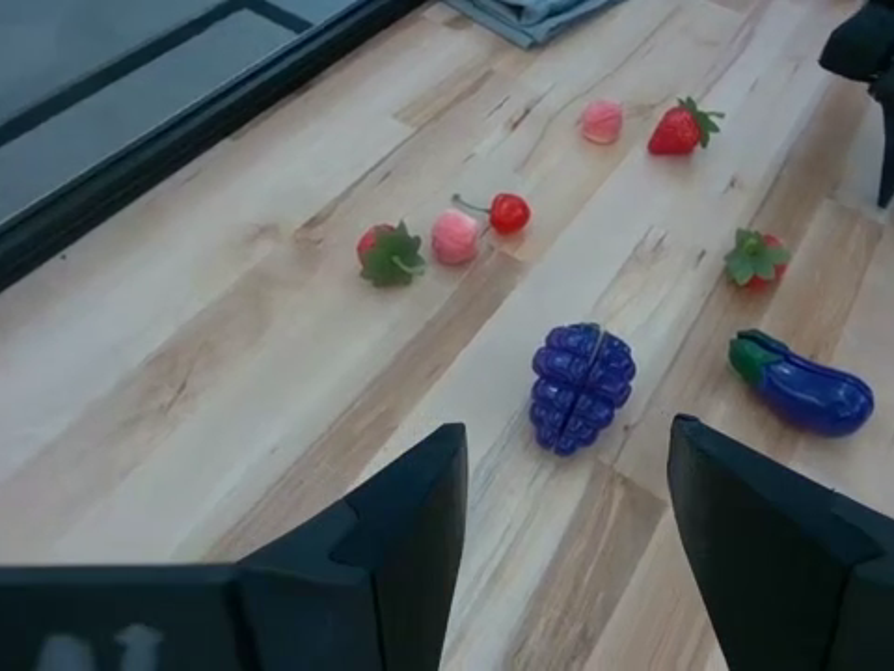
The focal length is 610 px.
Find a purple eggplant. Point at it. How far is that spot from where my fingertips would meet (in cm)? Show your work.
Where the fingertips would meet: at (564, 447), depth ≈ 11.0 cm
Purple eggplant: at (803, 388), depth ≈ 30.3 cm
Forward = object depth - fingertip depth = 30.3 - 11.0 = 19.3 cm
Right of the fingertips ≈ 13.8 cm
Down from the fingertips ≈ 0.4 cm
Total distance = √(forward² + right² + down²) = √(19.3² + 13.8² + 0.4²) = 23.7 cm
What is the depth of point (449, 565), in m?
0.09
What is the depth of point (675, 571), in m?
0.28
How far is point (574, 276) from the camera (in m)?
0.36
